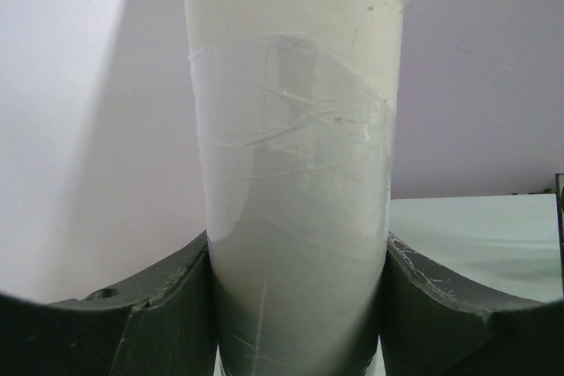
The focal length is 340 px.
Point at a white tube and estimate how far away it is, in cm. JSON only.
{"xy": [295, 59], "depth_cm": 7.7}
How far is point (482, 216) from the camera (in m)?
0.648
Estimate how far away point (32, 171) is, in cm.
58.1
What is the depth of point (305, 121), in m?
0.081
